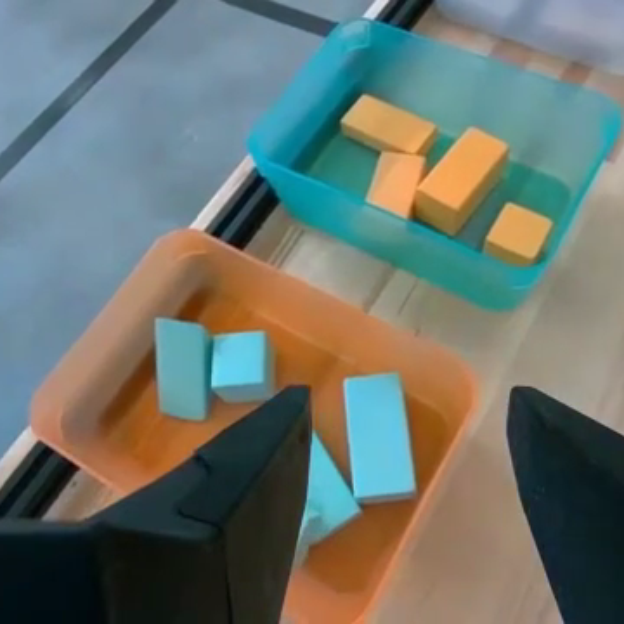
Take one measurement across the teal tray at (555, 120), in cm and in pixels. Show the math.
True size: about 13.6 cm
Edge pixels: (377, 255), (472, 53)
Size in the image = sqrt((472 - 377)^2 + (255 - 53)^2) = 223 px
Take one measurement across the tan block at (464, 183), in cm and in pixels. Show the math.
True size: about 3.4 cm
Edge pixels: (438, 163), (482, 197)
Size in the image = sqrt((482 - 438)^2 + (197 - 163)^2) = 56 px
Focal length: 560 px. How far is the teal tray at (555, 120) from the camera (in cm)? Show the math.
Depth = focal length * true size / size in the image = 560 * 13.6 / 223 = 34.2 cm
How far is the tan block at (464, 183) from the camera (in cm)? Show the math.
Depth = focal length * true size / size in the image = 560 * 3.4 / 56 = 34.0 cm
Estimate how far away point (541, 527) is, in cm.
9.1
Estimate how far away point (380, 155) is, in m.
0.370
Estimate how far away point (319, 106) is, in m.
0.372
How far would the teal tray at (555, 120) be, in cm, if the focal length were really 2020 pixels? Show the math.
Depth = focal length * true size / size in the image = 2020 * 13.6 / 223 = 123.2 cm
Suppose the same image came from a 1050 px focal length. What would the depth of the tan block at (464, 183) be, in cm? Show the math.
Depth = focal length * true size / size in the image = 1050 * 3.4 / 56 = 63.8 cm
